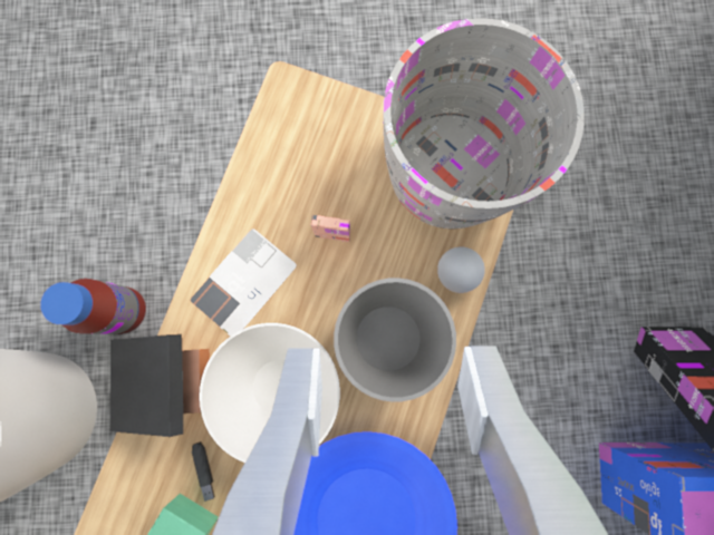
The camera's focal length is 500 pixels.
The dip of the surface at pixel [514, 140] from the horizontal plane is 82 deg.
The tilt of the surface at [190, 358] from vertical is 90 deg.
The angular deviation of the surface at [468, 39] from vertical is 2 deg.
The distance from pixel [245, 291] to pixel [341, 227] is 111 mm.
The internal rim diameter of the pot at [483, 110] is 129 mm.
